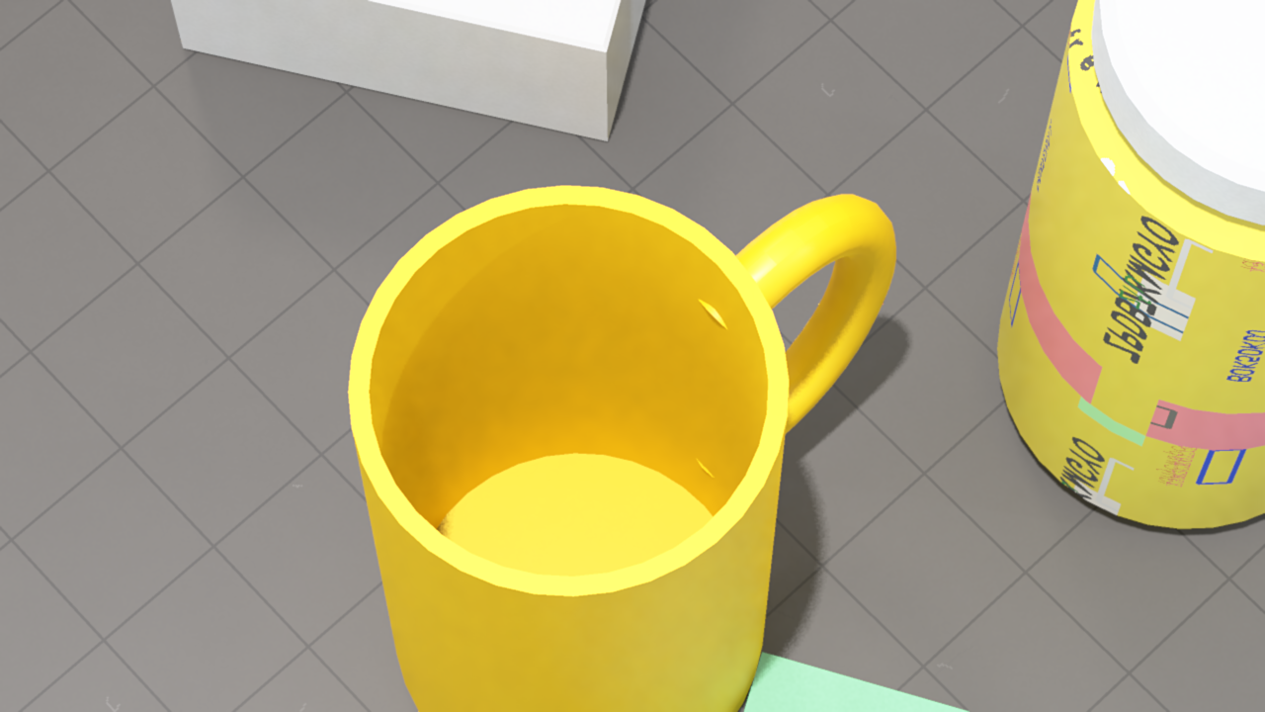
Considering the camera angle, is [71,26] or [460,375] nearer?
[460,375]

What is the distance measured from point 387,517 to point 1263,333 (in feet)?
0.453

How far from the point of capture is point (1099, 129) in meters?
0.556

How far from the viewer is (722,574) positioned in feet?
1.849

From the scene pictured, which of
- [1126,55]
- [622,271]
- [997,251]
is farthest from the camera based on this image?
[997,251]

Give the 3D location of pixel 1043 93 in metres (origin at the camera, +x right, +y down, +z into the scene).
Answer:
(0.077, -0.049, 0.698)

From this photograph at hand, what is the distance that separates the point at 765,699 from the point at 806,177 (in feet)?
0.339

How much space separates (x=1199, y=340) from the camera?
22.90 inches

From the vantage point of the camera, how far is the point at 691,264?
57.1 cm

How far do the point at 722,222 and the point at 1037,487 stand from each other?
0.250ft

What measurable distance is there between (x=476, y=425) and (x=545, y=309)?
0.042 m

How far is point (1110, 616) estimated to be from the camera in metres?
0.660

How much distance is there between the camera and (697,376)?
2.002ft

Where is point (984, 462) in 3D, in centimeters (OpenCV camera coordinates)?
(6.3, 1.9, 67.1)

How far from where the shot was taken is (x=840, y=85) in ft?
2.292

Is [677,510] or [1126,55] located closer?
[1126,55]

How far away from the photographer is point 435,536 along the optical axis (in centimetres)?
54.6
